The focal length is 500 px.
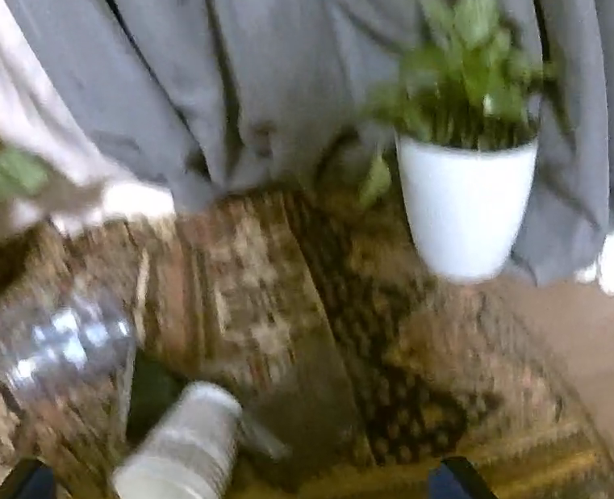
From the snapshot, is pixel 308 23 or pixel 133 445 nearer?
pixel 133 445

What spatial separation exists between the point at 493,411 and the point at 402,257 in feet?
0.70

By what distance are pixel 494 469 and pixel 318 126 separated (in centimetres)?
36.3

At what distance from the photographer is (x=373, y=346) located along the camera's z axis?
1.433 feet

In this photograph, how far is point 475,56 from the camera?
364 mm

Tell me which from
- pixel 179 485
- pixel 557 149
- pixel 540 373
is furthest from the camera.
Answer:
pixel 557 149

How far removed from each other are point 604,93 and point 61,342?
0.52 meters

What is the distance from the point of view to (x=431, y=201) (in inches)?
17.87

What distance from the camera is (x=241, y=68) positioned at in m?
0.47

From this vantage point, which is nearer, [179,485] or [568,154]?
[179,485]

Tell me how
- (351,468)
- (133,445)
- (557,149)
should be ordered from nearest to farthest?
(351,468)
(133,445)
(557,149)

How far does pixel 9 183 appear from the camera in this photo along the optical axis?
0.47 metres

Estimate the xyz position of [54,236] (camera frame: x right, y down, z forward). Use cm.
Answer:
(-34.4, -2.6, 62.4)

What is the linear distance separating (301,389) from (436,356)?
0.403 ft

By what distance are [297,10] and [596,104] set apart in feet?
0.91

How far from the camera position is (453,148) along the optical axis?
1.406ft

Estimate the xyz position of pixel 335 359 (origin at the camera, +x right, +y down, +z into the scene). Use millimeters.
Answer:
(25, 95, 427)

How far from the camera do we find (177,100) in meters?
0.52

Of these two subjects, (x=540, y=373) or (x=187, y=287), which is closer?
(x=540, y=373)

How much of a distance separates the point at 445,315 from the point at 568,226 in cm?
16.0

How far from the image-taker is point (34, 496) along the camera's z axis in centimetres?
8.5

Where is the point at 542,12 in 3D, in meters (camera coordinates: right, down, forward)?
(0.218, -0.221, 0.382)

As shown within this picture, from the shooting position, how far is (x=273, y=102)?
0.48 metres
